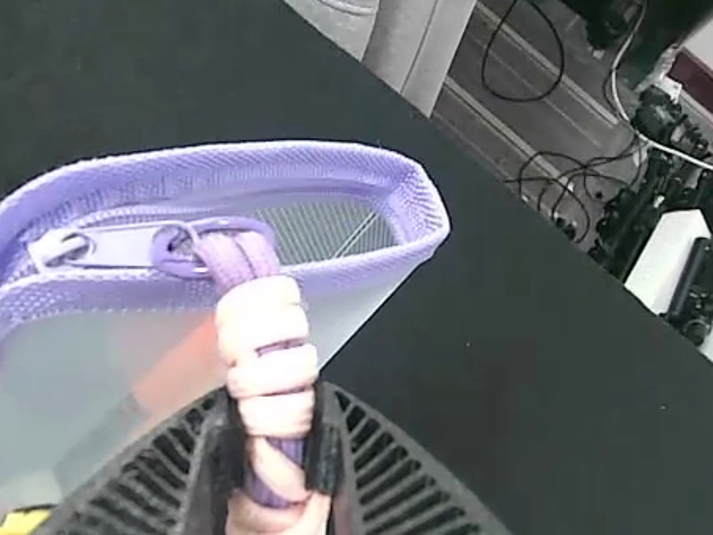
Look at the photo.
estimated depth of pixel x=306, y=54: 43.0 centimeters
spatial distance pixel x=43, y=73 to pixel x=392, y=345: 23.5 centimeters
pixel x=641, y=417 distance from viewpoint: 42.5 centimeters
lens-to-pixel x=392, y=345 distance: 38.7 centimeters
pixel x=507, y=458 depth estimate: 38.7 centimeters
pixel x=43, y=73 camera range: 37.3 centimeters
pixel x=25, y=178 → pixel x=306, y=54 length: 17.7 centimeters
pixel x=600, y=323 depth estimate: 43.7 centimeters
